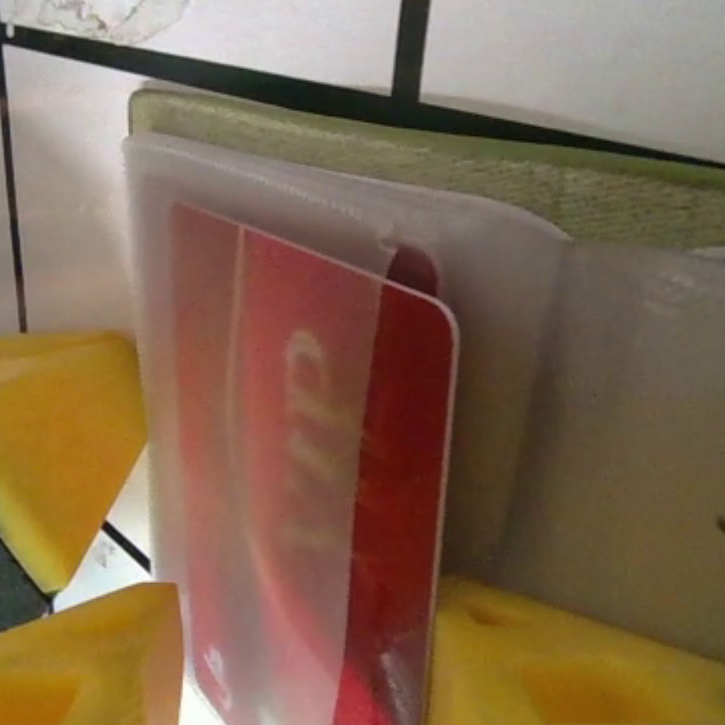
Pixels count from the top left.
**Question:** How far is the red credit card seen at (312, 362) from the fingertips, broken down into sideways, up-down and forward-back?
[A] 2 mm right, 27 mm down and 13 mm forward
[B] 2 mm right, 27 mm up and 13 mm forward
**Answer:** [B] 2 mm right, 27 mm up and 13 mm forward

